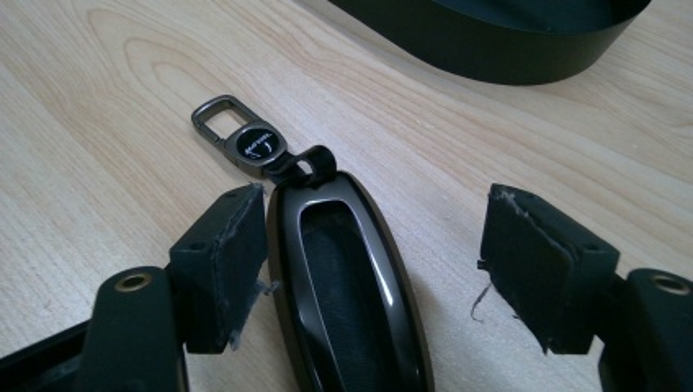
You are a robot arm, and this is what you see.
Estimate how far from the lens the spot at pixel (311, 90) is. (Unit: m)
About 0.161 m.
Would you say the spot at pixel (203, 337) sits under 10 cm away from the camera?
Yes.
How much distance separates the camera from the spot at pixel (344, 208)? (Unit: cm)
About 11.5 cm.
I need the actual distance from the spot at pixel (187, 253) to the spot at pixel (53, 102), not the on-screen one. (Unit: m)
About 0.133 m.
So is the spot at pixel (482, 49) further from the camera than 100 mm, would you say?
Yes.
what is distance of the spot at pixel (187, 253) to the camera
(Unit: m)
About 0.065 m.
